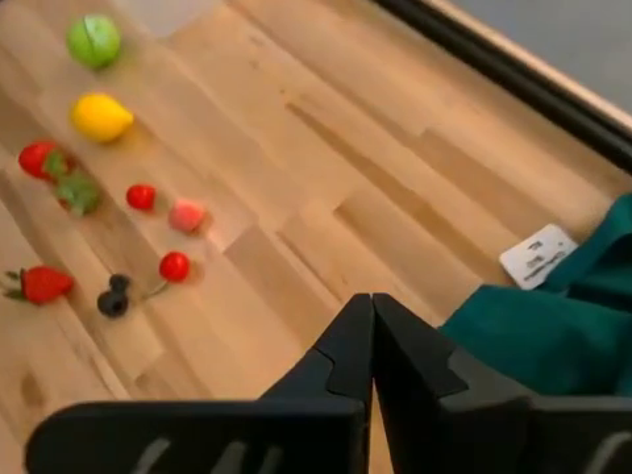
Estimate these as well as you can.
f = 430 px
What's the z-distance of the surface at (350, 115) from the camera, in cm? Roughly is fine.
41 cm

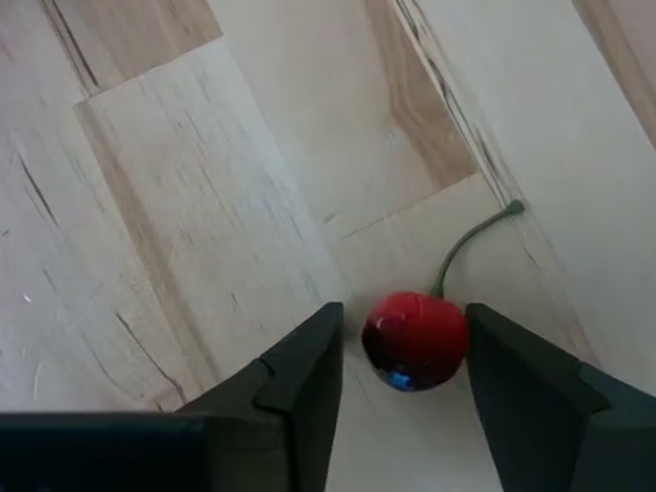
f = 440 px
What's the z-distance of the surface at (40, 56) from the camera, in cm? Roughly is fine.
11 cm

